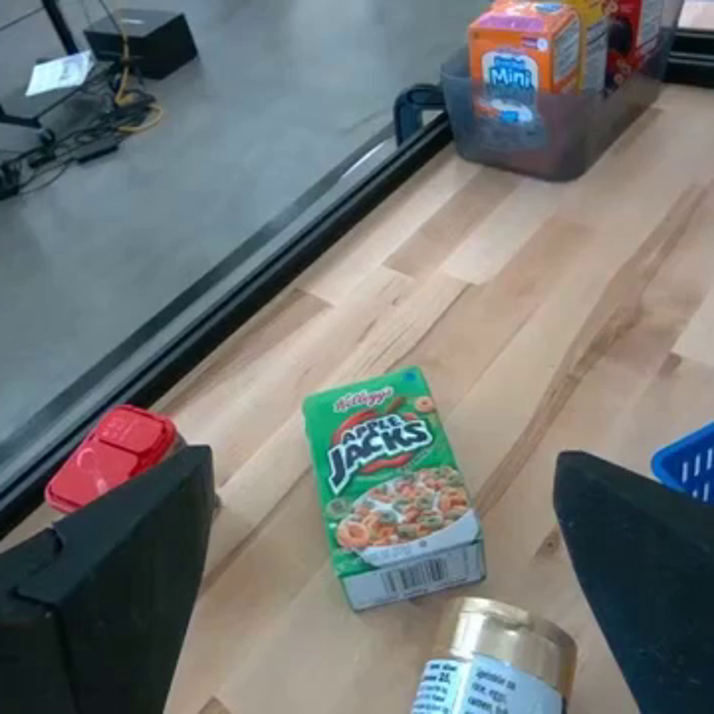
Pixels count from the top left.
Q: If the gripper moves 90 mm straight forward, do its fingertips undershoot the position level with the green cereal carton at (403,524)? Return JSON.
A: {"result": true}
Q: which way does the green cereal carton at (403,524) move in the image to get to the gold-lidded jar at (504,653), up or down? Return JSON.
A: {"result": "down"}
Q: which way to slide the green cereal carton at (403,524) so it lines up with the gripper, left or right in the photo? Return JSON.
A: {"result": "left"}
Q: As the picture shows it, must the gold-lidded jar at (504,653) be moved right or left so that it lines up with the unmoving gripper? Return JSON.
A: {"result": "left"}
